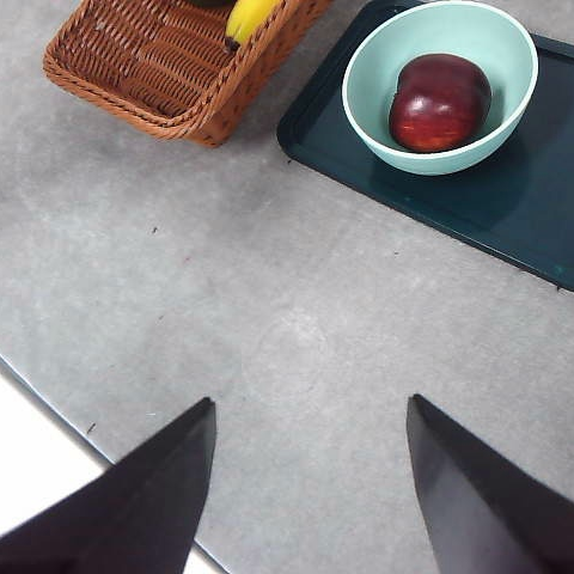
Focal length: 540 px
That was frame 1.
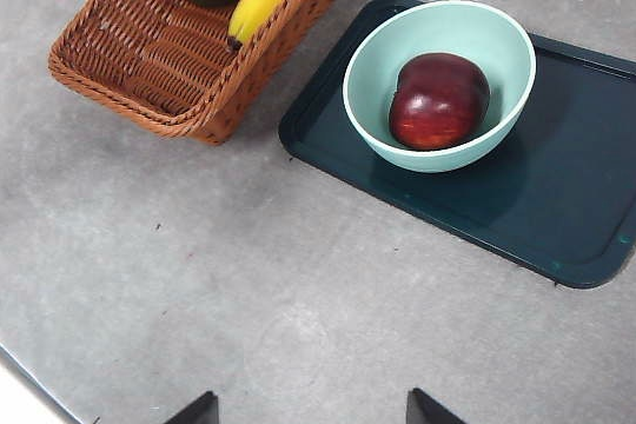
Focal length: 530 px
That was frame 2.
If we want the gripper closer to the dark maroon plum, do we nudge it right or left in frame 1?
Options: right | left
right
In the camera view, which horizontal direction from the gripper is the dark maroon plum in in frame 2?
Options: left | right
right
